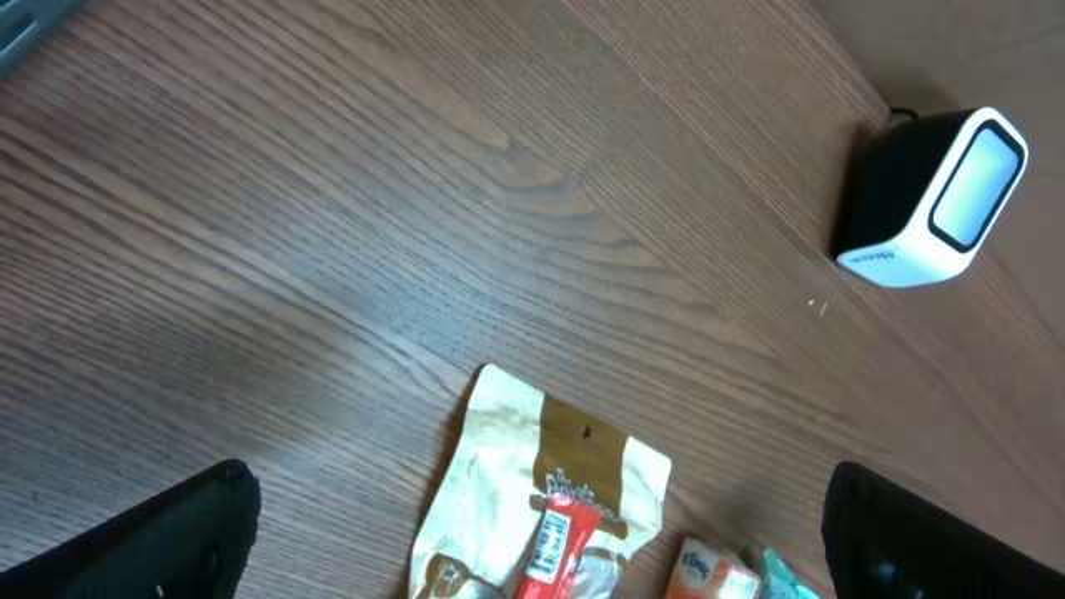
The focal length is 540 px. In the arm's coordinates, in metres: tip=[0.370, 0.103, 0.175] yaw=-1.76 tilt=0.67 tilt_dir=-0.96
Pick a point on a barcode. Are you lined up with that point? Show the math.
Barcode: at (544, 563)
Spot straight below the gripper: (344, 369)
Error right in the picture ≈ 0.090 m
Error up in the picture ≈ -0.097 m
Picture right, in the arm's axes = (cos(yaw), sin(yaw)) = (cos(-1.76), sin(-1.76)) = (-0.188, -0.982)
Picture up, in the arm's axes = (-sin(yaw), cos(yaw)) = (0.982, -0.188)
Move = error right × picture right + error up × picture up = 0.090 × (-0.188, -0.982) + (-0.097) × (0.982, -0.188) = (-0.112, -0.070) m
New position = tip + move = (0.370, 0.103) + (-0.112, -0.070) = (0.258, 0.033) m
Length of the move = √((-0.112)² + (-0.070)²) = 0.132 m
Lined up (within 0.02 m)? 0.132 ≥ 0.02, so no
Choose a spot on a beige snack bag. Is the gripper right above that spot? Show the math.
Beige snack bag: at (538, 450)
Spot straight below the gripper: (344, 369)
Error right in the picture ≈ 0.095 m
Error up in the picture ≈ -0.045 m
Picture right, in the arm's axes = (cos(yaw), sin(yaw)) = (cos(-1.76), sin(-1.76)) = (-0.188, -0.982)
Picture up, in the arm's axes = (-sin(yaw), cos(yaw)) = (0.982, -0.188)
Move = error right × picture right + error up × picture up = 0.095 × (-0.188, -0.982) + (-0.045) × (0.982, -0.188) = (-0.062, -0.085) m
New position = tip + move = (0.370, 0.103) + (-0.062, -0.085) = (0.308, 0.018) m
Length of the move = √((-0.062)² + (-0.085)²) = 0.105 m
Lined up (within 0.02 m)? 0.105 ≥ 0.02, so no
